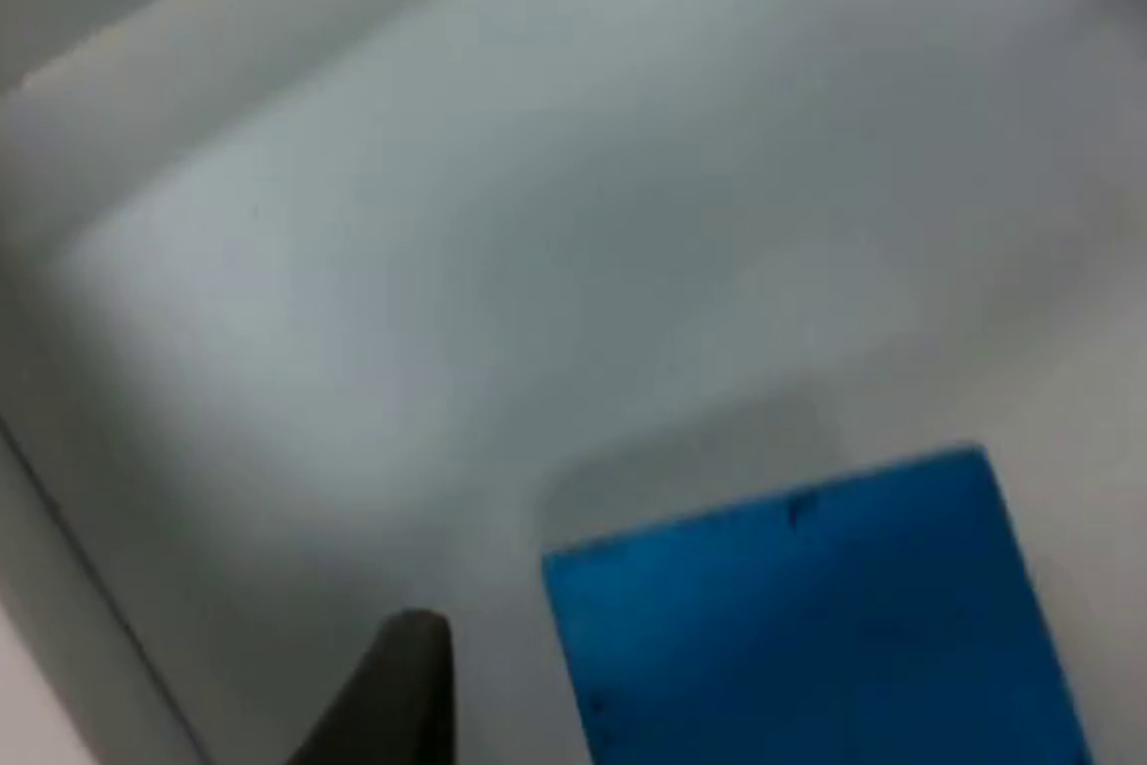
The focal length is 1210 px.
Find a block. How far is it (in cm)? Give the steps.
Pixel: (823, 634)
Opposite edges: (587, 742), (1046, 625)
Apparent span = sqrt((1046 - 587)^2 + (742 - 625)^2) = 474 px
Real span: about 5.2 cm
Distance from the camera = focal length * real span / apparent span = 1210 * 5.2 / 474 = 13.3 cm
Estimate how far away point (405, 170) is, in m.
0.198
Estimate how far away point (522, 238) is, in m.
0.194
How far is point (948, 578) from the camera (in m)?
0.135
